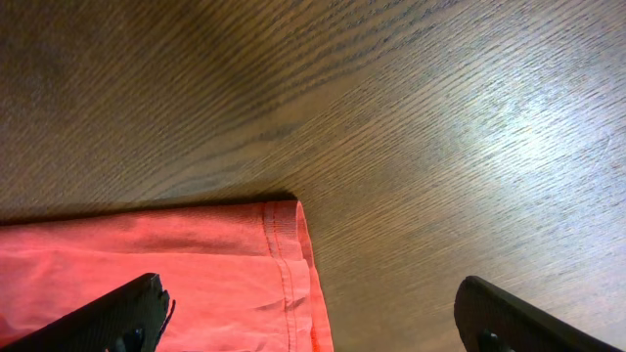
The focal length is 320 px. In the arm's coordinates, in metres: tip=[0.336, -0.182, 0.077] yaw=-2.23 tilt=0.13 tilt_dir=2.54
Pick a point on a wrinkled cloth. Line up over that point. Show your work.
Wrinkled cloth: at (229, 253)
Where the gripper would land: (309, 155)
Gap right in the picture ≈ -0.051 m
Gap up in the picture ≈ -0.071 m
Picture right, in the arm's axes = (cos(yaw), sin(yaw)) = (cos(-2.23), sin(-2.23)) = (-0.612, -0.790)
Picture up, in the arm's axes = (-sin(yaw), cos(yaw)) = (0.790, -0.612)
Move = gap right * picture right + gap up * picture up = -0.051 * (-0.612, -0.790) + (-0.071) * (0.790, -0.612) = (-0.025, 0.084) m
Goal = tip + move = (0.336, -0.182) + (-0.025, 0.084) = (0.311, -0.098) m
Length of the move = sqrt((-0.025)^2 + 0.084^2) = 0.088 m
Already lined up (within 0.02 m)? 0.088 >= 0.02, so no
